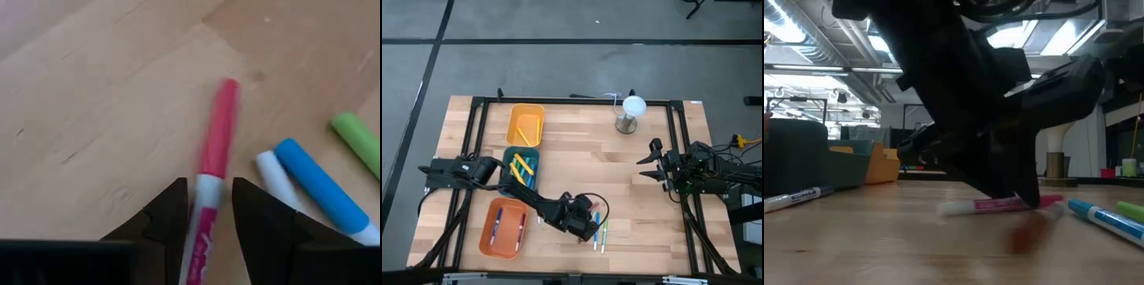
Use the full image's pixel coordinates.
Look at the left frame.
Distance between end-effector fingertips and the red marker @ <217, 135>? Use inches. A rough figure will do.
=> 1 in
